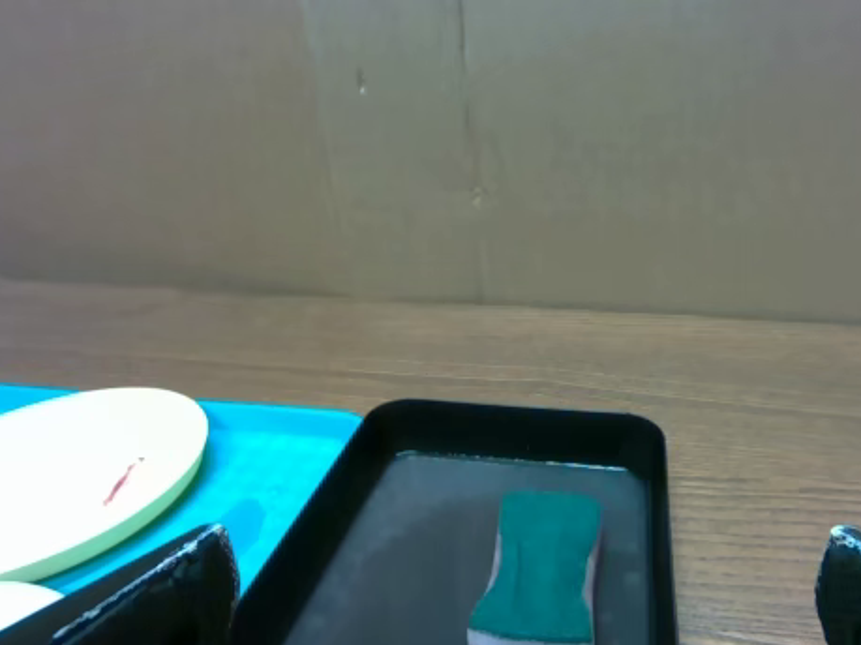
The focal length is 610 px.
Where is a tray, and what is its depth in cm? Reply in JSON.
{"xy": [355, 606], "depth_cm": 30.2}
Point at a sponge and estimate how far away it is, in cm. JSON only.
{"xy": [531, 630], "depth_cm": 25.7}
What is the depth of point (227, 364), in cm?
54.6
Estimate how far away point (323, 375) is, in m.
0.52
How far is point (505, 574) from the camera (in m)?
0.28
